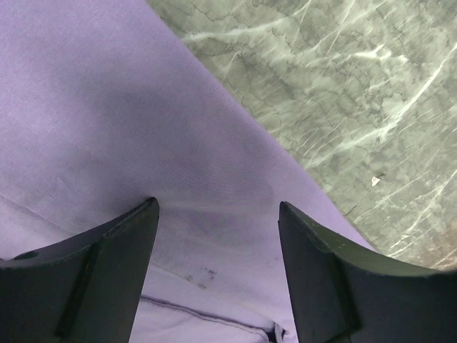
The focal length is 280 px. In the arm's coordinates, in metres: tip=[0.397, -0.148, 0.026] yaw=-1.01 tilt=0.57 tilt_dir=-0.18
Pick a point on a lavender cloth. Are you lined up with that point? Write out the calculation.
Lavender cloth: pixel (116, 121)
Going straight down, the gripper lands at: (210, 198)
Gap right in the image: about -0.042 m
Gap up in the image: about 0.048 m
Image right, in the arm's axes = (cos(yaw), sin(yaw)) = (cos(-1.01), sin(-1.01)) = (0.532, -0.847)
Image up, in the arm's axes = (-sin(yaw), cos(yaw)) = (0.847, 0.532)
Move = gap right * image right + gap up * image up = -0.042 * (0.532, -0.847) + 0.048 * (0.847, 0.532) = (0.018, 0.061) m
Target = tip + move = (0.397, -0.148) + (0.018, 0.061) = (0.415, -0.087) m
Length of the move = sqrt(0.018^2 + 0.061^2) = 0.064 m
Lined up (within 0.02 m)? 0.064 >= 0.02, so no
